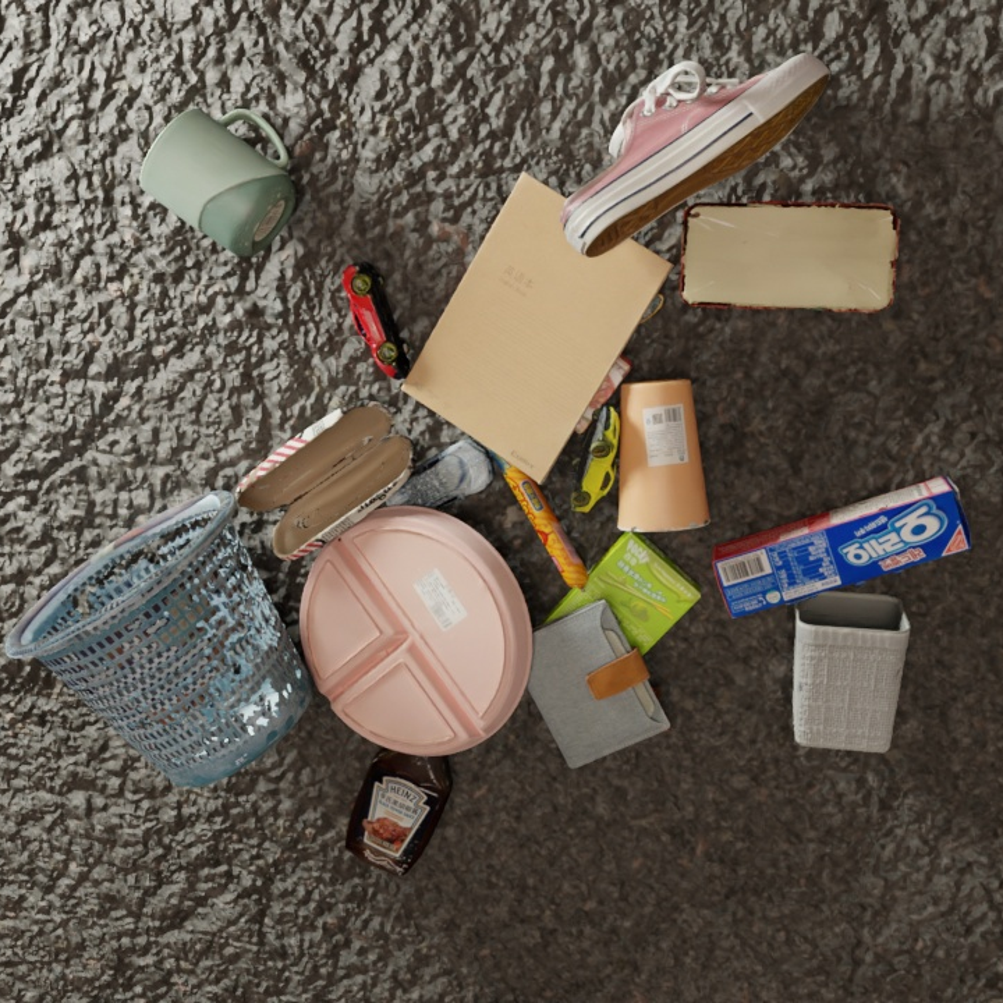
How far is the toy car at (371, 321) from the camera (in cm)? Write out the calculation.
Edge pixels: (354, 264), (396, 379)
Physical span ~ 10.5 cm
Apparent span = sqrt((396 - 354)**2 + (379 - 264)**2) = 122 px
Focal length ~ 1280 px
Depth = focal length * physical span / apparent span = 1280 * 10.5 / 122 = 110.2 cm
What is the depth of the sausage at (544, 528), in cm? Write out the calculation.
Edge pixels: (498, 456), (576, 589)
Physical span ~ 13.5 cm
Apparent span = sqrt((576 - 498)**2 + (589 - 456)**2) = 154 px
Depth = focal length * physical span / apparent span = 1280 * 13.5 / 154 = 112.2 cm
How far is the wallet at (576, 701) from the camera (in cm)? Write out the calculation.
Edge pixels: (557, 619), (622, 749)
Physical span ~ 12.7 cm
Apparent span = sqrt((622 - 557)**2 + (749 - 619)**2) = 145 px
Depth = focal length * physical span / apparent span = 1280 * 12.7 / 145 = 112.1 cm
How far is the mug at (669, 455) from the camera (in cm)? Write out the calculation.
Edge pixels: (653, 380), (665, 532)
Physical span ~ 12.8 cm
Apparent span = sqrt((665 - 653)**2 + (532 - 380)**2) = 152 px
Depth = focal length * physical span / apparent span = 1280 * 12.8 / 152 = 107.8 cm
